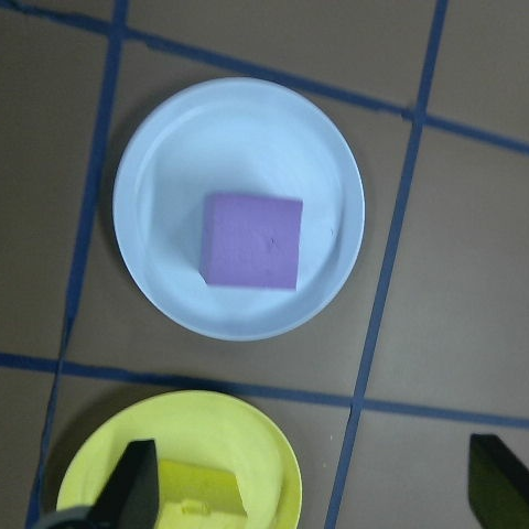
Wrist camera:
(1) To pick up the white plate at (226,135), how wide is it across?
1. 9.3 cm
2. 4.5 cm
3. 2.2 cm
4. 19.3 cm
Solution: 4
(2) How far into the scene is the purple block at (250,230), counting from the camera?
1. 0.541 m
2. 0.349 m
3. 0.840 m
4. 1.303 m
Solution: 2
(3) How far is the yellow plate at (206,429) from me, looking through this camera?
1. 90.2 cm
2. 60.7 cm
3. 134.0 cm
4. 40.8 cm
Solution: 4
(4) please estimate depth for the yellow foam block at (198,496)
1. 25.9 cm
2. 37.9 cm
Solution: 2
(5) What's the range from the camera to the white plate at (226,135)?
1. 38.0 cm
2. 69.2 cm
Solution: 1
